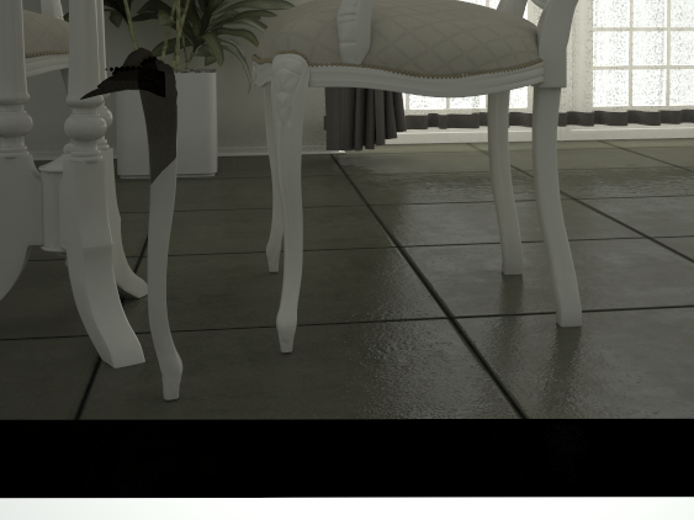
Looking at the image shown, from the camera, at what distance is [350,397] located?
158 centimetres

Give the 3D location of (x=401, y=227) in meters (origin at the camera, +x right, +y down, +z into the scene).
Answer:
(0.14, -0.08, 2.80)

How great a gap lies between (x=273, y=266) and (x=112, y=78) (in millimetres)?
885

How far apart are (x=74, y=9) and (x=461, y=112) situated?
2.71 metres

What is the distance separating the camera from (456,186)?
136 inches

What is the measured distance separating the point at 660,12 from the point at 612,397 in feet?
10.1

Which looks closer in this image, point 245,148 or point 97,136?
point 97,136

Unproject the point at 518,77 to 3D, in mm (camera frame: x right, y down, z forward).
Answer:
(283, -300, 1771)

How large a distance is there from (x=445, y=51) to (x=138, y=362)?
68cm

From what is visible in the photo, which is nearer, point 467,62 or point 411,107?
point 467,62

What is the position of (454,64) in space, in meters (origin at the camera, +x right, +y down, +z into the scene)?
(0.17, -0.31, 1.73)

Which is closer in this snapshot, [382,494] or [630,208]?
[382,494]

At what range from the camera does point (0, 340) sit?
1.89 metres

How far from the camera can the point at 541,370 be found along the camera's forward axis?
1.68 meters

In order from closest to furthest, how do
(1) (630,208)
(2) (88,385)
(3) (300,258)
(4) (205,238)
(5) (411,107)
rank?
(2) (88,385) < (3) (300,258) < (4) (205,238) < (1) (630,208) < (5) (411,107)

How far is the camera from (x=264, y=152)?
4.31m

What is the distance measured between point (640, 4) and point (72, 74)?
314 cm

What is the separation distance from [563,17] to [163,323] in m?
0.83

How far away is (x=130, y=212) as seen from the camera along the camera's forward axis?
121 inches

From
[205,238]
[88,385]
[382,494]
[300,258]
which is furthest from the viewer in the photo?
[205,238]

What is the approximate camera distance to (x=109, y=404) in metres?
1.58

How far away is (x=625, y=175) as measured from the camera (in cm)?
365

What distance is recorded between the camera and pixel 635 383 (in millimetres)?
1607
